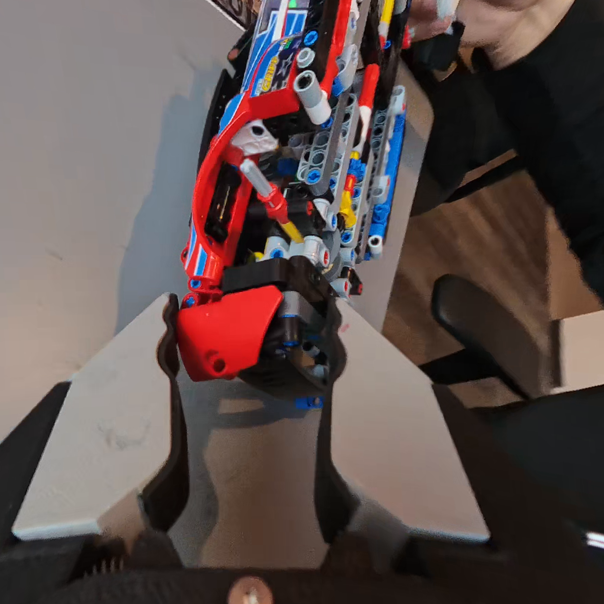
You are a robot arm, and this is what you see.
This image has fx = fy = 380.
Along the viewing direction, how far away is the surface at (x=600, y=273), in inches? The depth is 17.4 in.
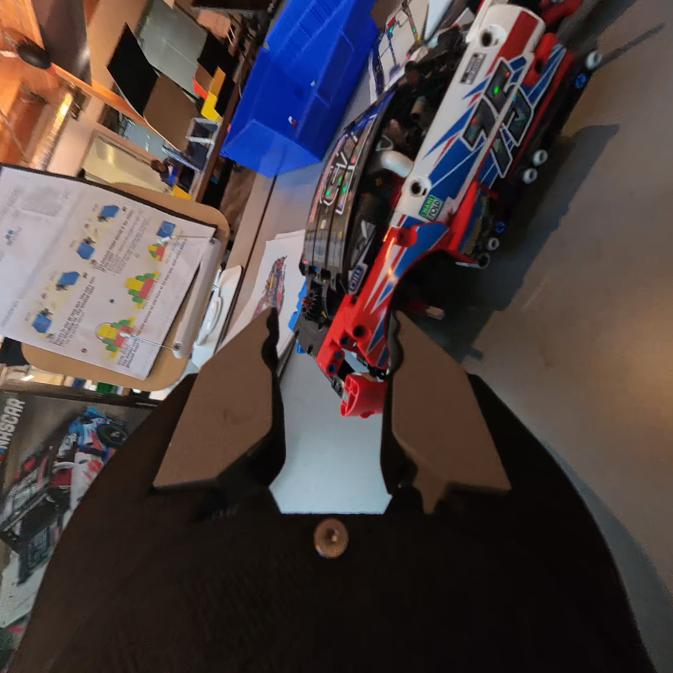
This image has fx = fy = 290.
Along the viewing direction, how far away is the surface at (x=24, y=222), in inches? The depth is 19.4 in.
